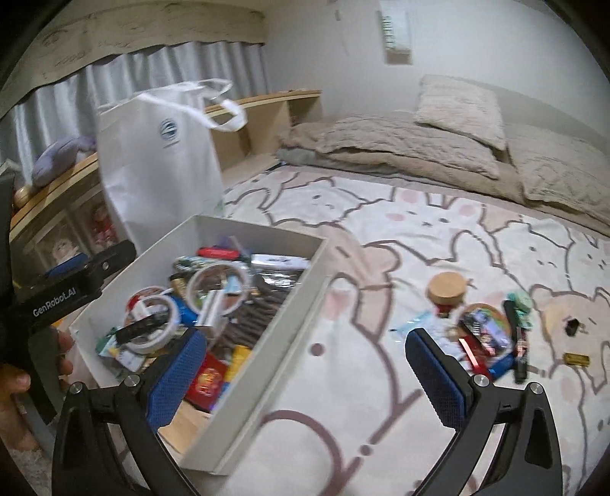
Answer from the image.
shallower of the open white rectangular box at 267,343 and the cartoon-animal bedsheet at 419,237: the open white rectangular box
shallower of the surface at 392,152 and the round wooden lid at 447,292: the round wooden lid at 447,292
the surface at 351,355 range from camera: 29.1 cm
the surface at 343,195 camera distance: 63.7 cm
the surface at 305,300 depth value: 27.6 cm
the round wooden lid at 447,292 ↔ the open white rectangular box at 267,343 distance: 27.9 cm
